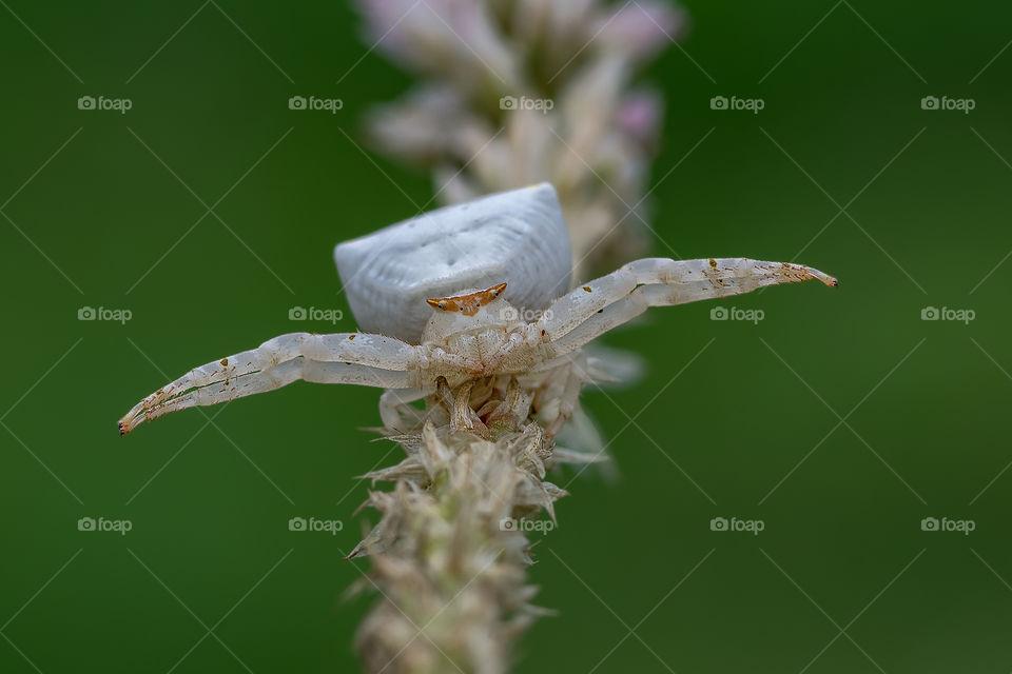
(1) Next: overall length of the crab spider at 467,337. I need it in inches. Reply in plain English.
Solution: The overall length of the crab spider at 467,337 works out to 0.9 inches.
